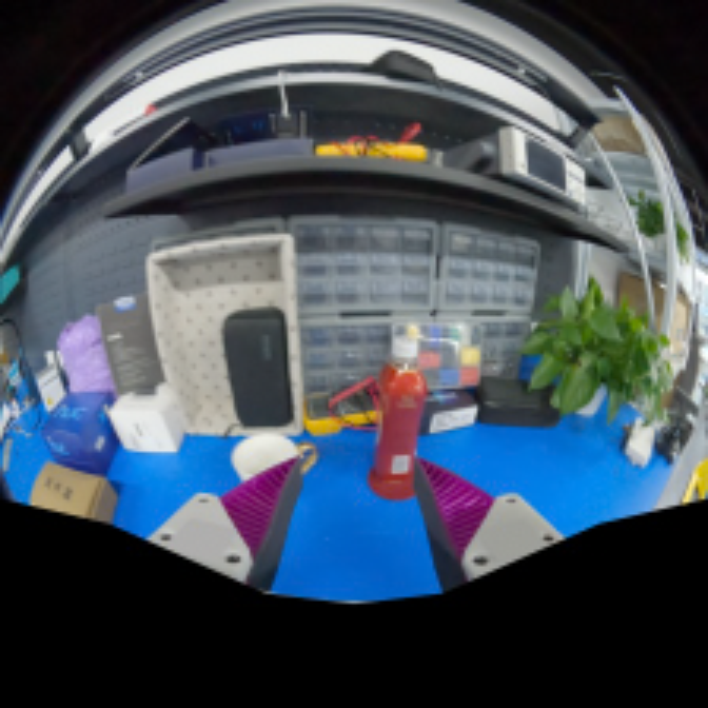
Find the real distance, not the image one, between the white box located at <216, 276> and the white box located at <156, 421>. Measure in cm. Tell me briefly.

Approximately 28.8 centimetres.

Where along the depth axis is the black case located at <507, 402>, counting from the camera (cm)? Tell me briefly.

48.1 centimetres or so.

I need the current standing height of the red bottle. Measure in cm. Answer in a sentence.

It's 21.9 centimetres tall.

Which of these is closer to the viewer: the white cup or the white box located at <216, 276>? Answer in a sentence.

The white cup is closer.

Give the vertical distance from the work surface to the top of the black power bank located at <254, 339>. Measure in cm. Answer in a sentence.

It reaches 23.0 centimetres.

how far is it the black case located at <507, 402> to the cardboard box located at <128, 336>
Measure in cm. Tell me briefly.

Straight line: 76.1 centimetres.

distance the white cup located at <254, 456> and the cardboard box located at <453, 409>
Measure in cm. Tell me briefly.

Around 36.0 centimetres.

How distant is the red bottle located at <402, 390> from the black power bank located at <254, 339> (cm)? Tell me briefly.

24.5 centimetres

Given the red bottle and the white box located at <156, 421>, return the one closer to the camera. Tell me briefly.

The red bottle, by the look of it.

